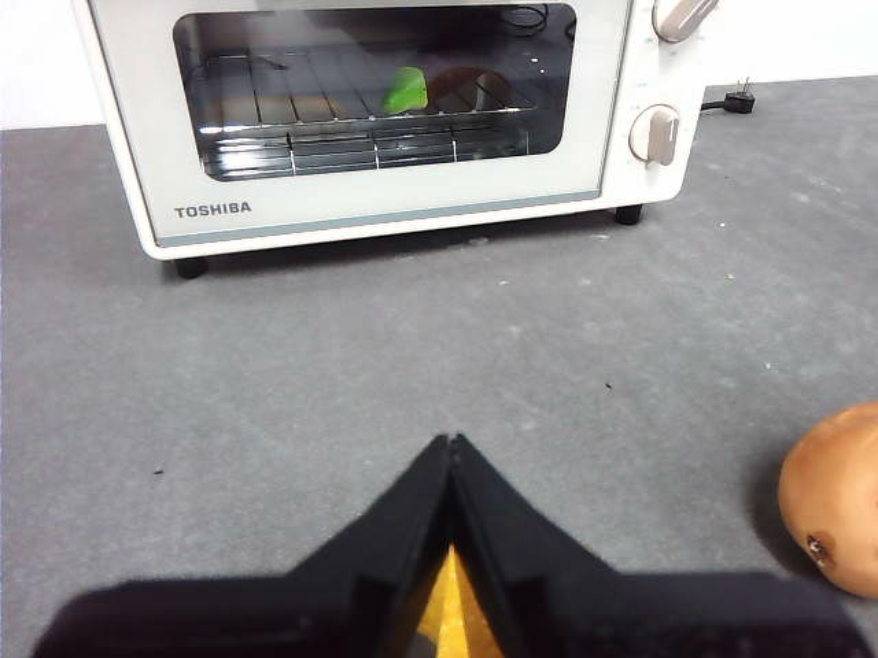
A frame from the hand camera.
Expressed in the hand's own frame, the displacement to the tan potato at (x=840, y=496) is 13.3 cm right, 5.7 cm down and 7.5 cm forward.
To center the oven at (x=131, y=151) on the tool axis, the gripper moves 17.1 cm left and 4.3 cm up.
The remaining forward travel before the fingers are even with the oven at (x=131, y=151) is 24.1 cm.
